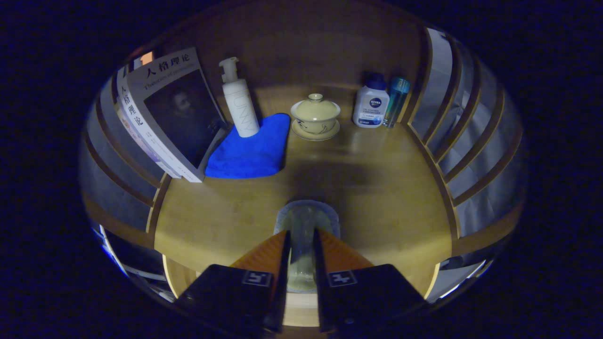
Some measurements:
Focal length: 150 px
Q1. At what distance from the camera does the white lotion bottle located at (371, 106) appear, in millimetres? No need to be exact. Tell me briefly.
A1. Maybe 245 mm.

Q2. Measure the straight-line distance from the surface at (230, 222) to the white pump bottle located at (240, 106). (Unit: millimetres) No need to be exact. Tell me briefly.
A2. 227 mm

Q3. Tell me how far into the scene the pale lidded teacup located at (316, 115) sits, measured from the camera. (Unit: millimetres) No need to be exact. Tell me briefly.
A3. Close to 237 mm.

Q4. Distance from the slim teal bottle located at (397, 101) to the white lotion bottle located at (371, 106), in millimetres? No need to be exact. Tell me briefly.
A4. Somewhere around 68 mm.

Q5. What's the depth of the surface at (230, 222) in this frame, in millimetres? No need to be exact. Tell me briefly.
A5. 204 mm.

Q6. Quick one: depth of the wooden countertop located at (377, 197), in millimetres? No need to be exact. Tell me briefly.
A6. Roughly 216 mm.

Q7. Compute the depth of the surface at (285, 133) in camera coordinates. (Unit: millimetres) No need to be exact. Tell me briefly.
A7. The depth is 290 mm.

